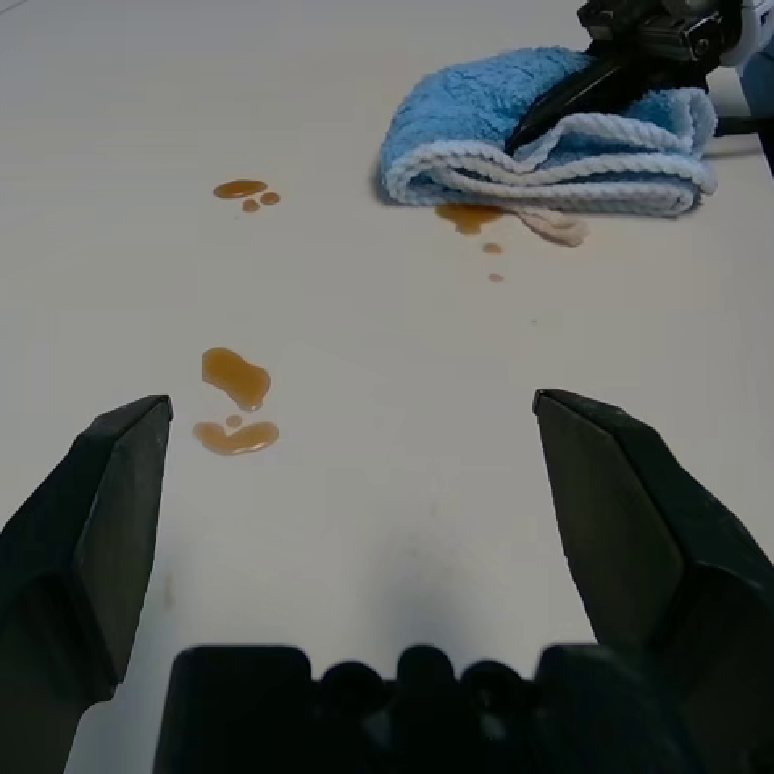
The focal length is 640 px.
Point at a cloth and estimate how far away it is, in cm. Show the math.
Location: (636, 162)
Edges: (401, 107), (715, 180)
Apparent size = sqrt((715 - 401)^2 + (180 - 107)^2) = 322 px
True size ≈ 16.2 cm
Distance from the camera = focal length * true size / apparent size = 640 * 16.2 / 322 = 32.2 cm
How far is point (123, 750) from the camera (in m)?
0.152
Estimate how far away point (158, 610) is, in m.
0.178
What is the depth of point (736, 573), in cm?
7.1
